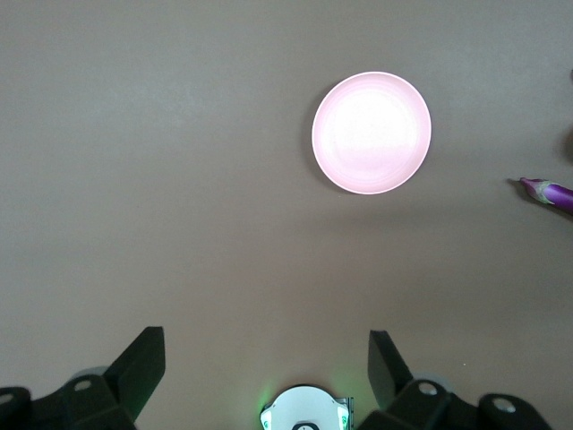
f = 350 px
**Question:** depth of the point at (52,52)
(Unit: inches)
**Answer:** approximately 22.2in

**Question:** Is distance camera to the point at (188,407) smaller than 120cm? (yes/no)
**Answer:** yes

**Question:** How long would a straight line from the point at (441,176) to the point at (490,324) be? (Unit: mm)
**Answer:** approximately 331mm

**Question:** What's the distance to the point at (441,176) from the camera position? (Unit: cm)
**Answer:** approximately 62.1cm

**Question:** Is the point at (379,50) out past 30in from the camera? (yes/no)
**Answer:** no

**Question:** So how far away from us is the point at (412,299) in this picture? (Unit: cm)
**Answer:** approximately 68.5cm

